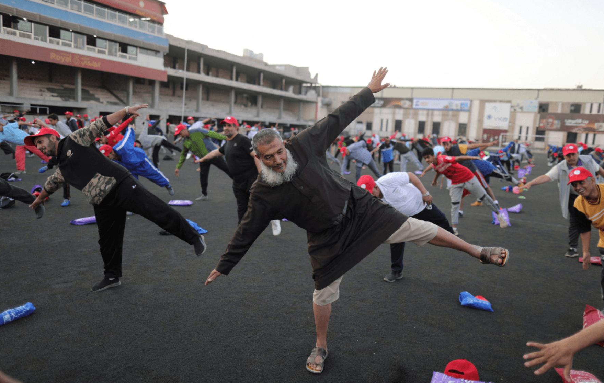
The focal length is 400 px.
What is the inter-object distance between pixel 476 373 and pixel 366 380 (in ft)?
2.63

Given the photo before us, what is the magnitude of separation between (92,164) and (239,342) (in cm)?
248

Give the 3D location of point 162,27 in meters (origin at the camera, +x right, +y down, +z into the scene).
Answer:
(-13.56, -16.02, 38.95)

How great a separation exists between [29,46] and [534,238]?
34.2 metres

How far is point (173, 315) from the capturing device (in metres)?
4.04

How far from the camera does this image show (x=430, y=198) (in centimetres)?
511

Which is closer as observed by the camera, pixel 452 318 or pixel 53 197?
pixel 452 318

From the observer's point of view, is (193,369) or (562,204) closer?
(193,369)

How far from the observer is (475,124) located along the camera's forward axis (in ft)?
200

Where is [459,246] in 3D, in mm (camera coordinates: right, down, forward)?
(1277, 448, 3219)

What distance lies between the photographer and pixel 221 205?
397 inches

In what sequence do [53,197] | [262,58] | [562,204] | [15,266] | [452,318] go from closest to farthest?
[452,318]
[15,266]
[562,204]
[53,197]
[262,58]

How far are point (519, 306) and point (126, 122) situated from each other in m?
6.67

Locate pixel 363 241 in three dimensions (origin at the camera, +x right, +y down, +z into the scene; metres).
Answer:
(0.50, 0.40, 3.24)

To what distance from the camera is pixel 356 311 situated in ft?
14.1

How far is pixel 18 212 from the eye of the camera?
8.15 m

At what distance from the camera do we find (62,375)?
3.01 meters

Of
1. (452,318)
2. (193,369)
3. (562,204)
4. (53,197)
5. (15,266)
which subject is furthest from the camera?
(53,197)

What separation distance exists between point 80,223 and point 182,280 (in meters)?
3.65

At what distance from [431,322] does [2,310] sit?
4.33 m

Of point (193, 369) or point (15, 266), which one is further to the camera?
point (15, 266)

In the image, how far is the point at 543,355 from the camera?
1.74 meters

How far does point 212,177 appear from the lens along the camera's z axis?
604 inches
